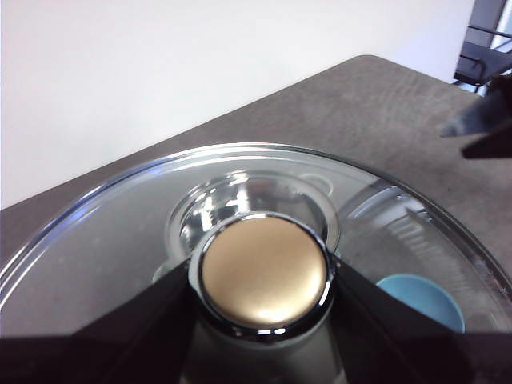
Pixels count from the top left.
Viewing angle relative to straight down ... 46°
